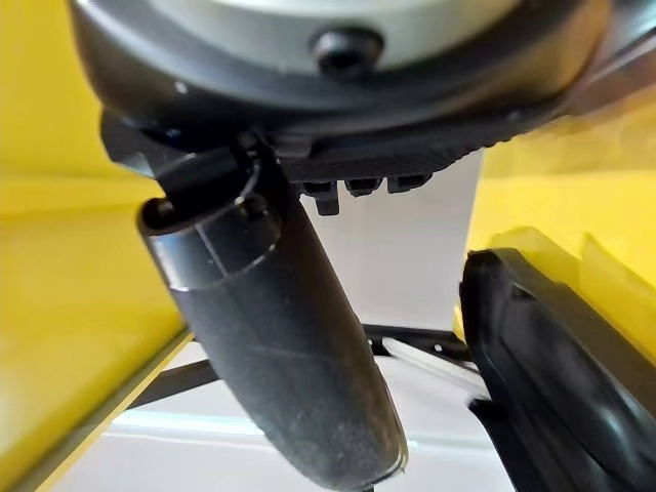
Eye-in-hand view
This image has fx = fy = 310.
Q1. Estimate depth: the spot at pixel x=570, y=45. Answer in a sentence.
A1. The spot at pixel x=570, y=45 has a depth from the camera of 0.049 m.

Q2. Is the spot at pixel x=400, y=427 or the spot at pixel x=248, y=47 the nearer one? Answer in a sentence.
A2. The spot at pixel x=400, y=427 and the spot at pixel x=248, y=47 differ in depth, and the closer of them is the spot at pixel x=248, y=47.

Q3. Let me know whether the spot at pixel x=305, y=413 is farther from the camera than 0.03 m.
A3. yes

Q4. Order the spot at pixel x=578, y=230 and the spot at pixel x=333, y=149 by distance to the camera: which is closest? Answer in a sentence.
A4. Of the spot at pixel x=578, y=230 and the spot at pixel x=333, y=149, the shallower in depth is the spot at pixel x=333, y=149.

